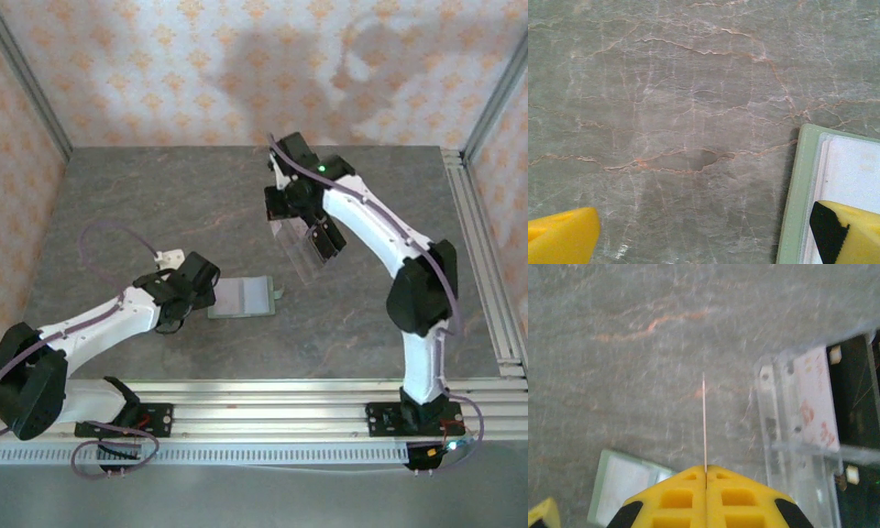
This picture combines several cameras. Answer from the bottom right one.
[INFO] straight-line distance point (650, 493) to the card holder at pixel (620, 484) (m): 0.249
[INFO] straight-line distance point (587, 318) to point (664, 485) (m): 0.322
[INFO] straight-line distance point (530, 382) to point (779, 473) (m): 0.387
[INFO] straight-line distance point (779, 330) to point (758, 340) (m): 0.026
[INFO] point (779, 330) depth value (m): 0.254
[INFO] lens-to-card holder at pixel (620, 484) distance (m): 0.282
[INFO] point (664, 485) camera distance (m): 0.073
[INFO] lens-to-point (779, 473) distance (m): 0.247
